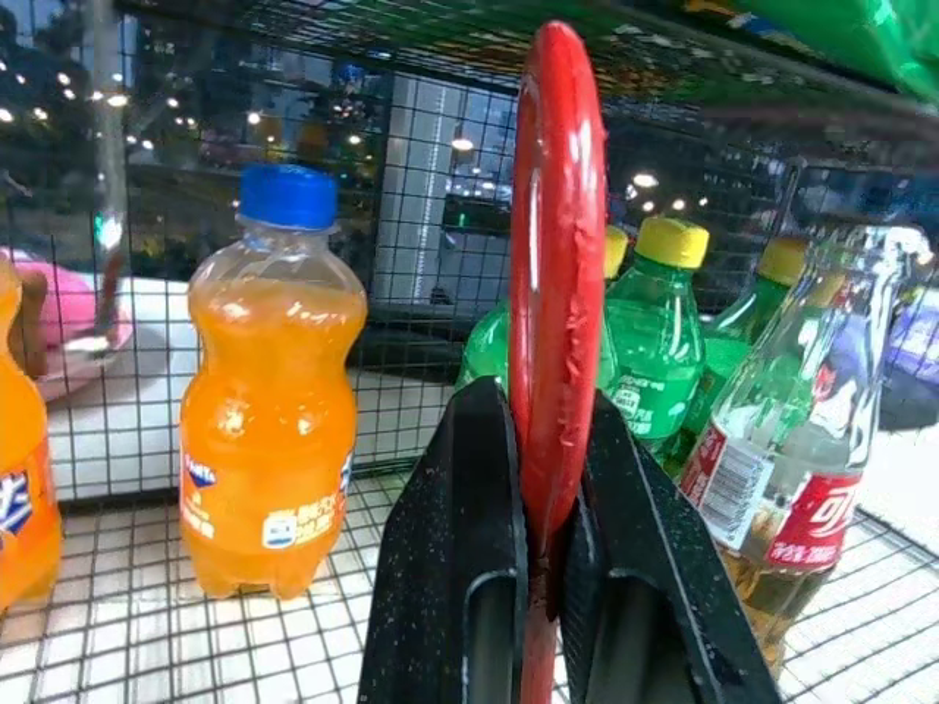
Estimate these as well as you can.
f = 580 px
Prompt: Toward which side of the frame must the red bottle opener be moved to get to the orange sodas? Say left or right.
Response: left

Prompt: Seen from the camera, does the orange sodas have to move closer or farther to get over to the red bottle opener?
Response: closer

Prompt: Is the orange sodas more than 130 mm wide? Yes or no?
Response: no

